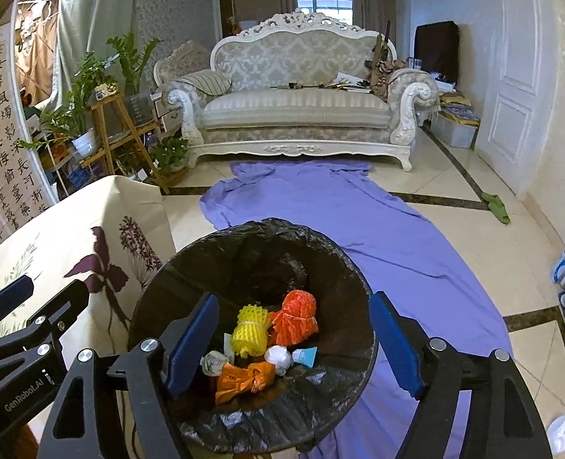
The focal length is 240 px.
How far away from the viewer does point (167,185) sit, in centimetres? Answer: 152.1 centimetres
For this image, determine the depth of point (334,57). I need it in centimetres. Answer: 160.7 centimetres
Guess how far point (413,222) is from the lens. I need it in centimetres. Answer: 110.3 centimetres
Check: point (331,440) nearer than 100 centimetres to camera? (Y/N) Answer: Y
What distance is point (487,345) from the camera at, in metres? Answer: 0.573 metres
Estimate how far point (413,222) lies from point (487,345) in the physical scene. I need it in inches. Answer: 27.9 inches
